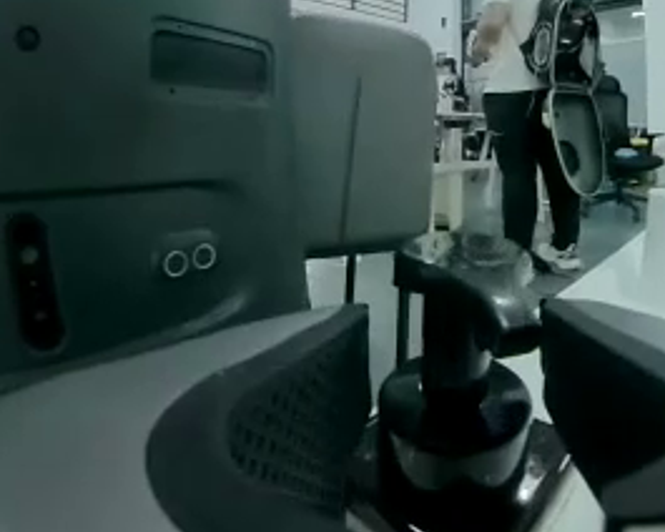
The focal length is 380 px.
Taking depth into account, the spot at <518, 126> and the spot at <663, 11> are 147.7 inches apart.
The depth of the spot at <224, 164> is 13.0 inches.
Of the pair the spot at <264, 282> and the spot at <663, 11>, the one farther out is the spot at <663, 11>.
